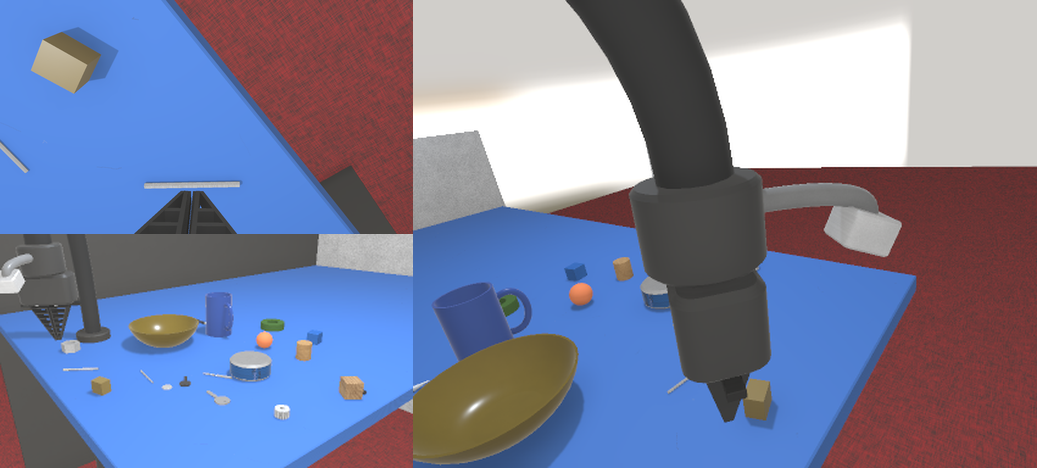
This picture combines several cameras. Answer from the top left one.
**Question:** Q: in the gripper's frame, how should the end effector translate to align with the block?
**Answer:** 79 mm to the left and 46 mm up

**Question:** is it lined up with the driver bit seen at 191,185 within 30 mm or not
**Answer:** no

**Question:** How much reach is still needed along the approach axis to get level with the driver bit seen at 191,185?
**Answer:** 89 mm

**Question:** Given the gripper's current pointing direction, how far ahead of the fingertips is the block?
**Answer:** 66 mm

